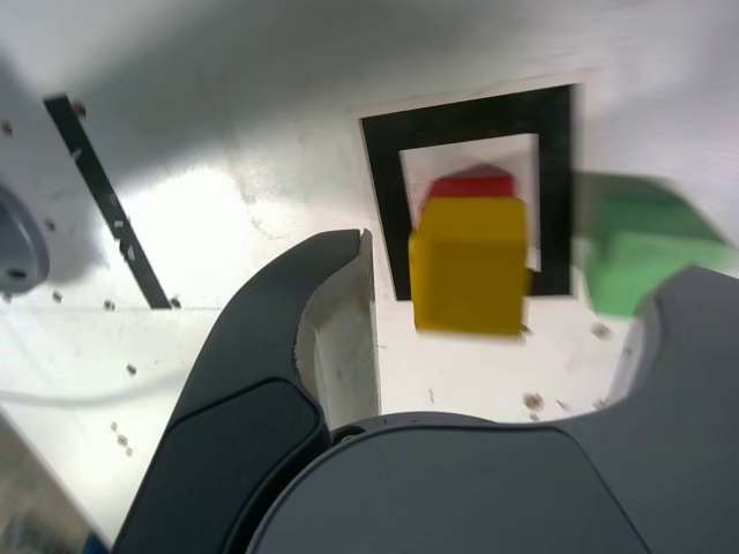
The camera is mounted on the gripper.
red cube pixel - [471, 185]
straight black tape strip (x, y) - [107, 202]
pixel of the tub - not in frame
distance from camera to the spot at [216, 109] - 23.7 cm
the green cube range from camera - 17.5 cm
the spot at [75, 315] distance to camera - 36.2 cm
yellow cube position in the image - [471, 264]
